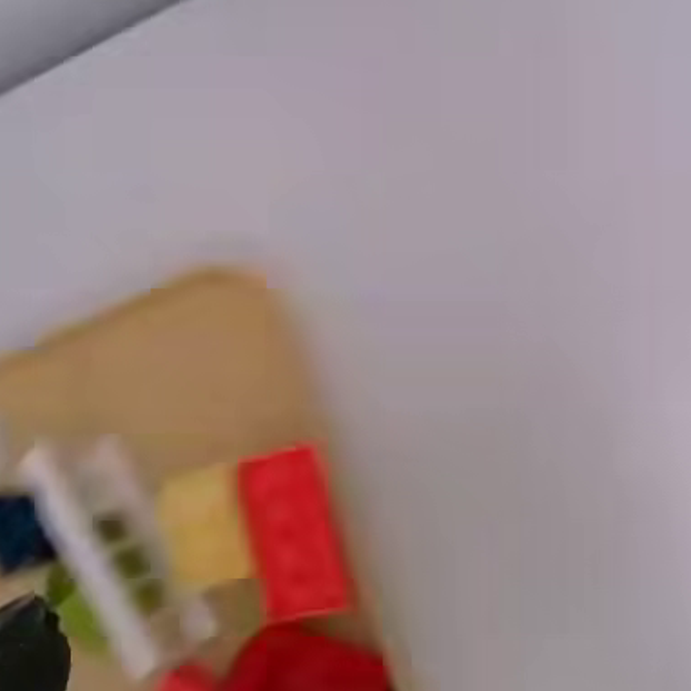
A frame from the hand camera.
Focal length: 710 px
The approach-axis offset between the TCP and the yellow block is 153 millimeters.
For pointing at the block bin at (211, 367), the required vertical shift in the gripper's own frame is down.
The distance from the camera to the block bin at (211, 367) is 301 millimeters.
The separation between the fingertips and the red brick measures 183 millimeters.
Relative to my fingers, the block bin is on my left.
